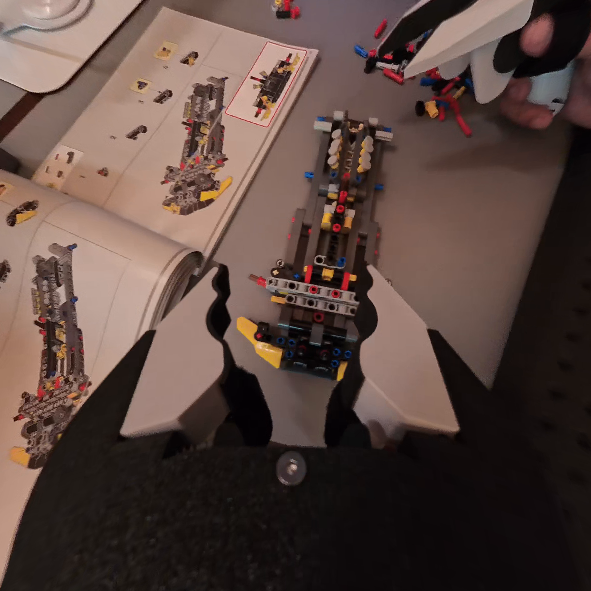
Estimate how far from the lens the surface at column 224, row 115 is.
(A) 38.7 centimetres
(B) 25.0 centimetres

(B)

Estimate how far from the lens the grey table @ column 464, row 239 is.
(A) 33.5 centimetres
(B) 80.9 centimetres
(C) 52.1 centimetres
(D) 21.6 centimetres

(D)

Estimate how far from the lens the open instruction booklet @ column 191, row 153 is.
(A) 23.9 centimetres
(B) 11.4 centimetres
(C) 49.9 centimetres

(A)

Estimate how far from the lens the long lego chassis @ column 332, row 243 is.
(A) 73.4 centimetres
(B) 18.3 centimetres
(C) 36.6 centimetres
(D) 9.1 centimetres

(B)

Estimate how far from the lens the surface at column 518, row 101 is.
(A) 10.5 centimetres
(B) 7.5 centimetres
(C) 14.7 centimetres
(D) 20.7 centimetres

(D)

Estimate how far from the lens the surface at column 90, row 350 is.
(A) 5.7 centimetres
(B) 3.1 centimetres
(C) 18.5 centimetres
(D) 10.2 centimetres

(C)

